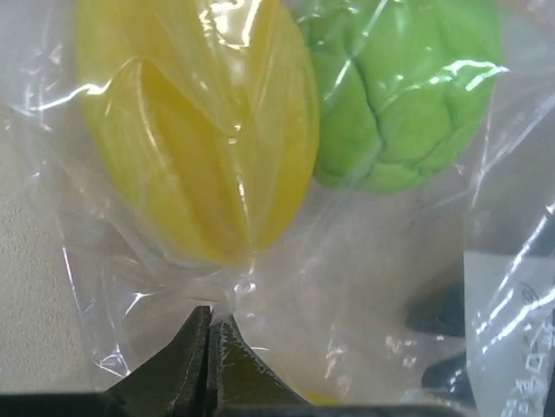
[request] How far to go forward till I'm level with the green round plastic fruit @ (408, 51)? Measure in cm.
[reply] About 4.4 cm.
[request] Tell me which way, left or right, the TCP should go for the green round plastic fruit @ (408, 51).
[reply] Right.
